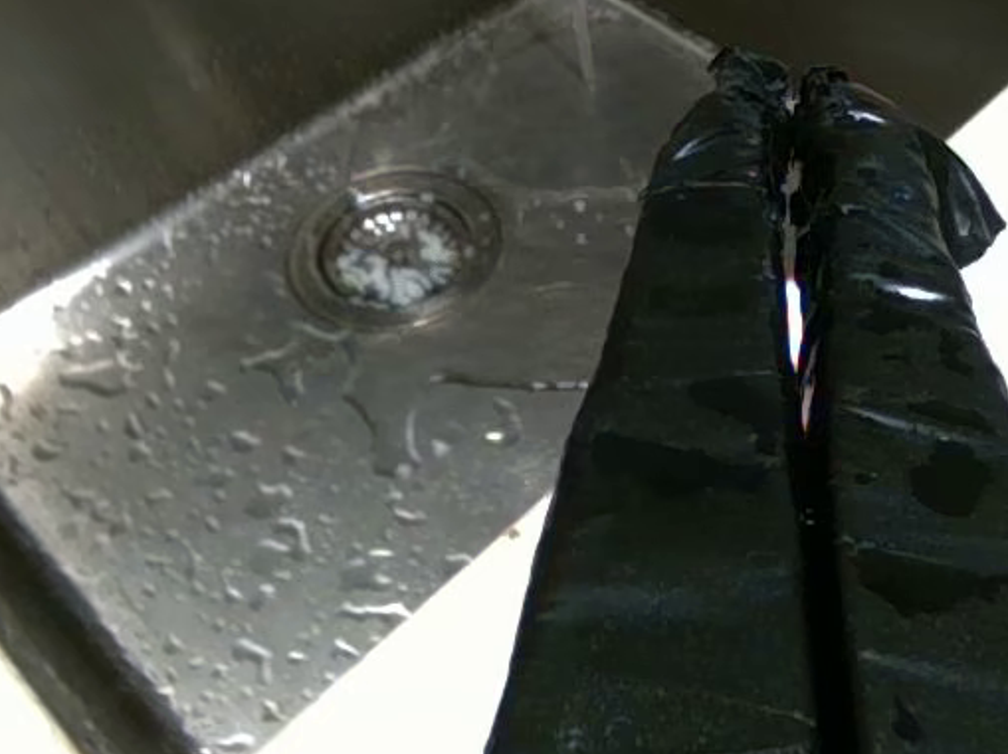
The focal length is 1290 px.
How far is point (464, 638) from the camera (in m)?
0.32
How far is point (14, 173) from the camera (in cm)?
63.1
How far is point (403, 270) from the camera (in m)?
0.69
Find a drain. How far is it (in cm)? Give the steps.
Position in the image: (401, 244)
Edges: (305, 305), (478, 194)
Size in the image = √((478 - 305)² + (305 - 194)²) = 206 px
Real size ≈ 11.3 cm
Distance from the camera = focal length · real size / size in the image = 1290 · 11.3 / 206 = 70.8 cm
